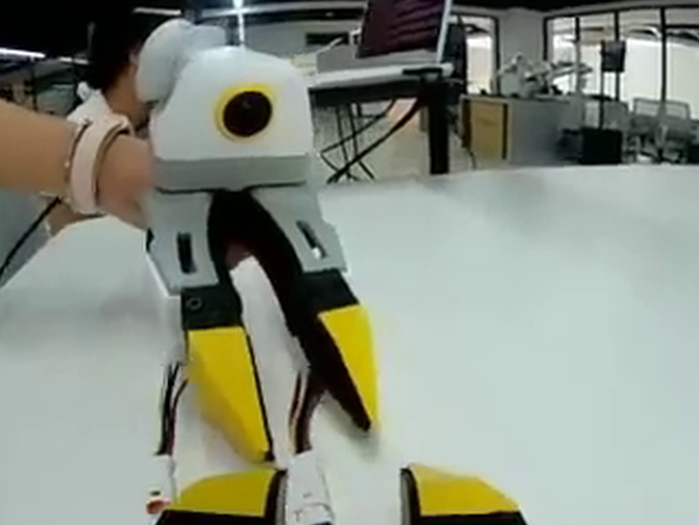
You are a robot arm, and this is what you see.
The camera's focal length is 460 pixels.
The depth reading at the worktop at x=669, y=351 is 21 cm.
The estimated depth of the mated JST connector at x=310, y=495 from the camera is 14 cm.
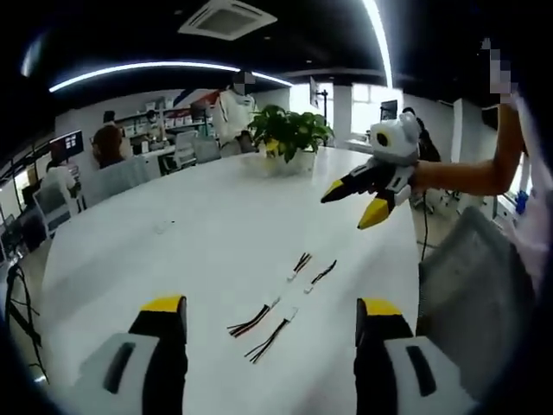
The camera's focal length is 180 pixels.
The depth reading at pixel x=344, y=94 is 417 cm.
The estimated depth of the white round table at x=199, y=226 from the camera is 44 cm.
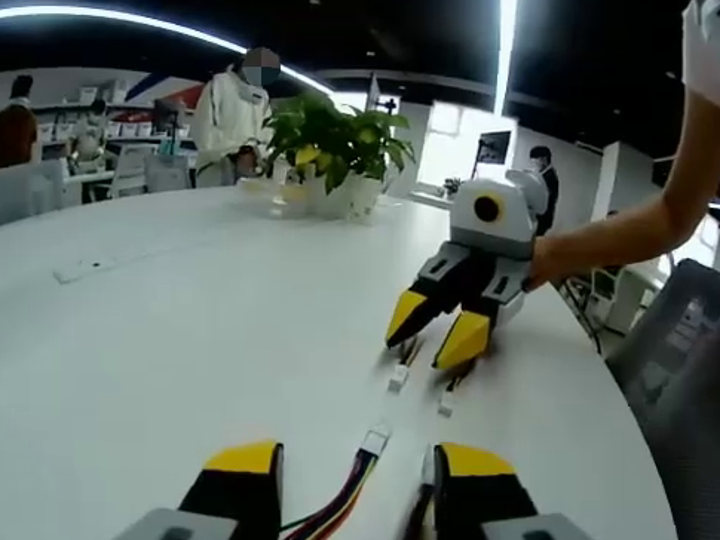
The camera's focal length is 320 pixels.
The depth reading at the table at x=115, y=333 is 19 cm.
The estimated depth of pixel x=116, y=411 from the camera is 12 cm.
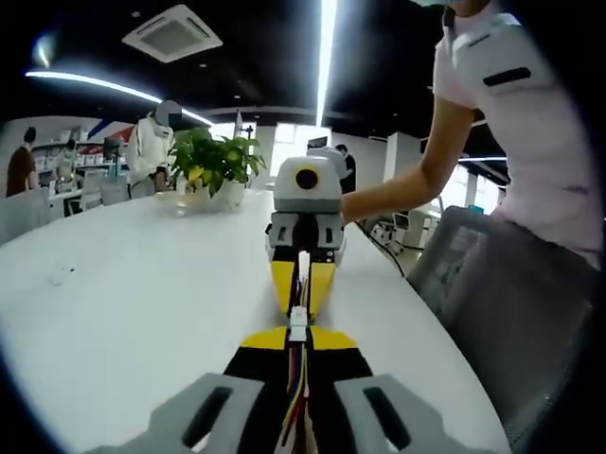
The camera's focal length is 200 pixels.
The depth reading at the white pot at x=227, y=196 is 67 cm.
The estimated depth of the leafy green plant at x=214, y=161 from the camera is 59 cm.
